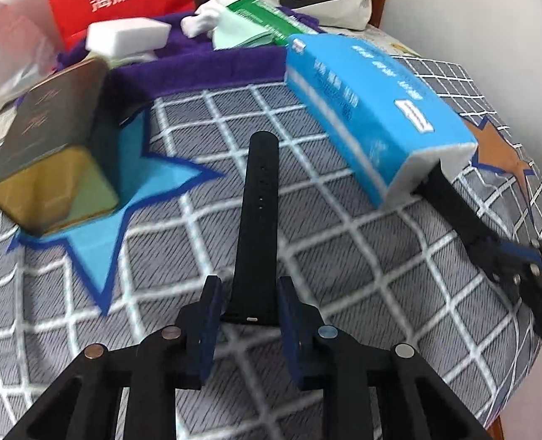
- What's the depth of the point at (182, 105) in this frame (cm)? Leave out the unit.
= 19.5
- Compute the depth of the point at (178, 74) in camera coordinates. Answer in cm. Leave out the unit.
= 18.7
- Say the depth of the point at (411, 377). Answer in cm. Leave out the unit.
= 5.6
- How far back from the lens is the point at (391, 76) (cm)? Leave out the unit.
= 14.7
- What distance separates the point at (386, 305) from the point at (178, 74) (cm)? Leave out the unit.
= 23.3
- Of the point at (425, 99) and the point at (415, 353), which has the smaller depth?
= point at (415, 353)
- Camera distance of the point at (386, 305) (cm)? Leave out the unit.
= 12.7
